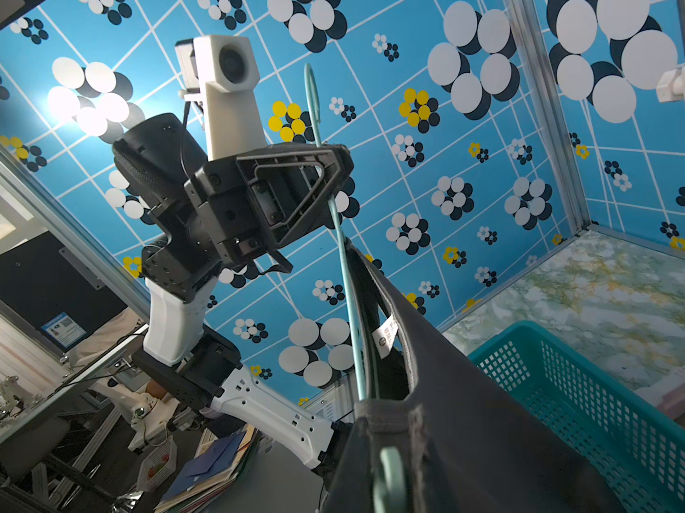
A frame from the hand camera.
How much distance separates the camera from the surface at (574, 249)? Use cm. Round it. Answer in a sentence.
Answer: It's roughly 72 centimetres from the lens.
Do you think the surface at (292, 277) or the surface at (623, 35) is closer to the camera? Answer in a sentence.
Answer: It looks like the surface at (623, 35) is nearer.
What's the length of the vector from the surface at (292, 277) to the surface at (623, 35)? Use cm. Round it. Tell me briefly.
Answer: ~79 centimetres
